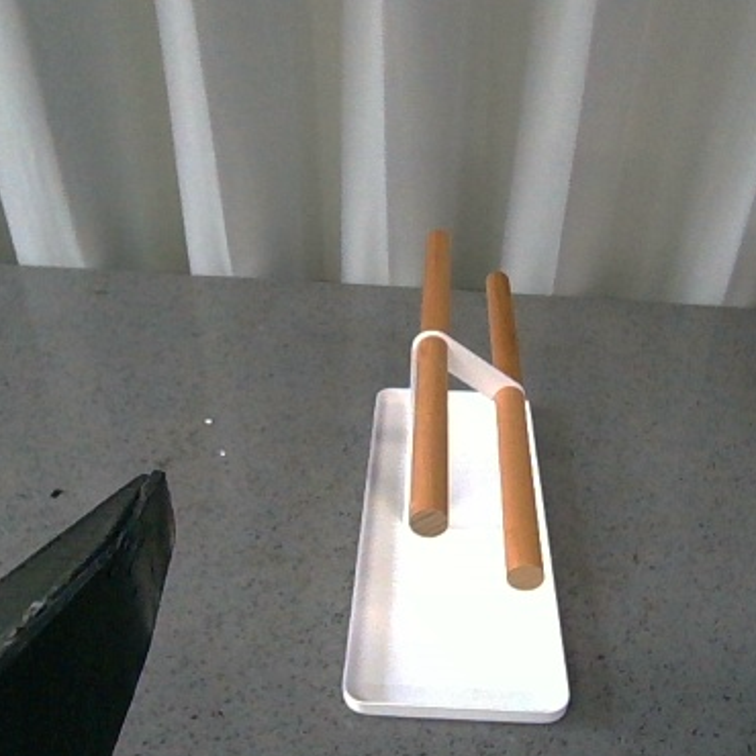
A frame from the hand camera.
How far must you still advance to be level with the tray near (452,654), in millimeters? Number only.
193
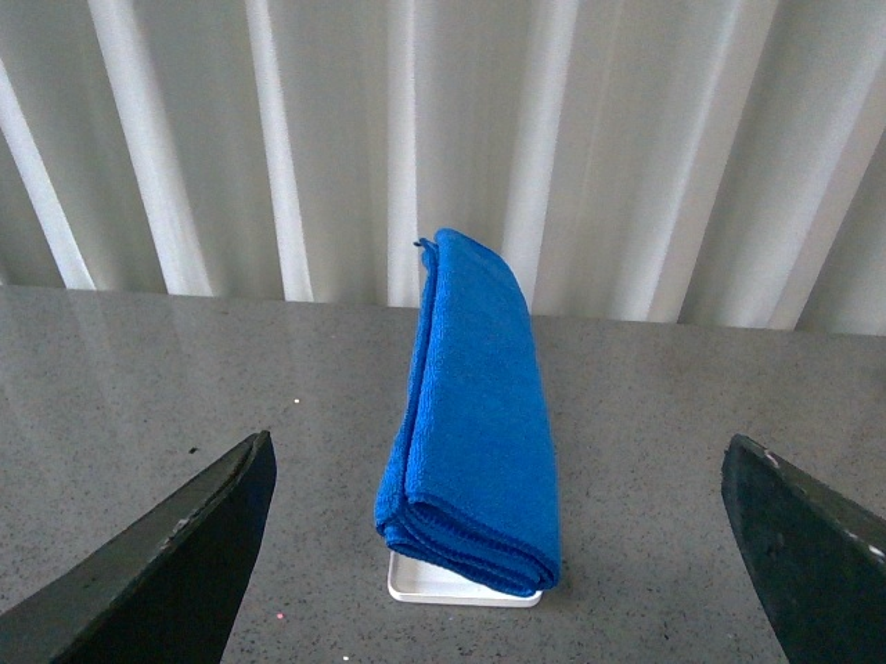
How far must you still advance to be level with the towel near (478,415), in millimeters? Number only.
183
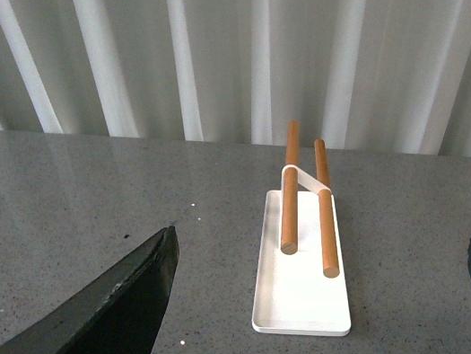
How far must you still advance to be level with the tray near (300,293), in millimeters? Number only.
213
